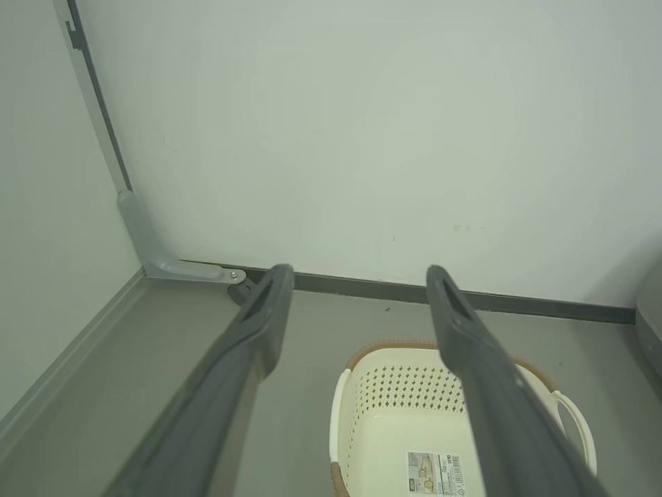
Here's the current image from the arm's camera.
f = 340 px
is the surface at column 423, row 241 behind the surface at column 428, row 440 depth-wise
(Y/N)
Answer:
Y.
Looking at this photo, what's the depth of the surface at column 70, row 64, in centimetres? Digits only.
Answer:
54.2
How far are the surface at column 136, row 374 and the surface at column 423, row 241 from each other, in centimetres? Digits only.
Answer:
60.4
